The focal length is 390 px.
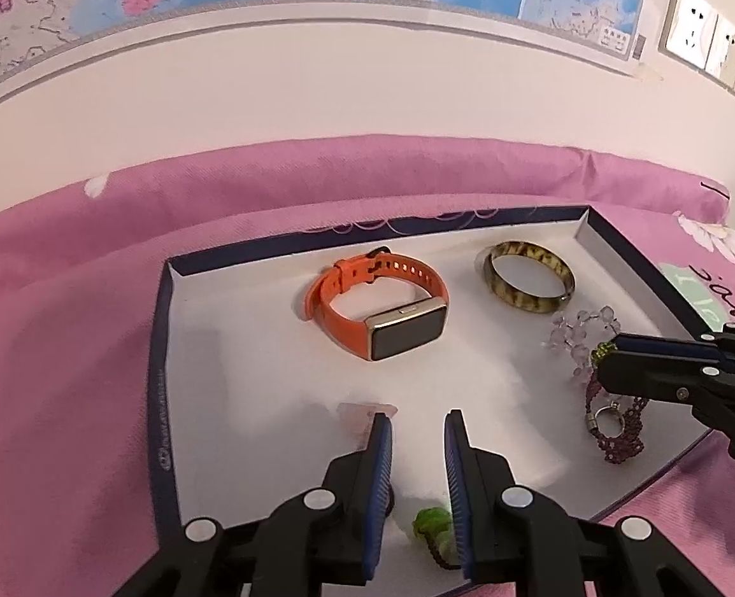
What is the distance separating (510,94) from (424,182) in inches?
4.46

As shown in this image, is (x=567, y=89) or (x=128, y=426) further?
(x=567, y=89)

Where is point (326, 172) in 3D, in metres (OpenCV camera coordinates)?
(-0.032, -0.094, 0.282)

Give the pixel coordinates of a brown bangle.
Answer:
[530, 287]

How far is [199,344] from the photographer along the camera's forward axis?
18.7 centimetres

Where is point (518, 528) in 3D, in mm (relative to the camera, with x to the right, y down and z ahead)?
(30, 47, 65)

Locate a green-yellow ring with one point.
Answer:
(435, 529)

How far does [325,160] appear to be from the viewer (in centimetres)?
27.9

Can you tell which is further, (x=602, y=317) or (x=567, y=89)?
(x=567, y=89)

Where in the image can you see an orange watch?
[378,312]

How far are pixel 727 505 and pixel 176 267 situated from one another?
1.090 ft

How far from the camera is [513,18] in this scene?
239mm

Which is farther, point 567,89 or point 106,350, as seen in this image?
point 567,89

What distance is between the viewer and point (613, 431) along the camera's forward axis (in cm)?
15.8

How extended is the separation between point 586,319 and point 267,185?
0.778 ft

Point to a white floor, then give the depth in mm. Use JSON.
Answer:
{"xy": [234, 335], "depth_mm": 193}

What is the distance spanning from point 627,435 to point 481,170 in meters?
0.237

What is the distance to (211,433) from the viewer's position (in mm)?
154

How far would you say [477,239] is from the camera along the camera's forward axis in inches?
9.85

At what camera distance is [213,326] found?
19.5cm

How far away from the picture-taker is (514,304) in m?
0.218
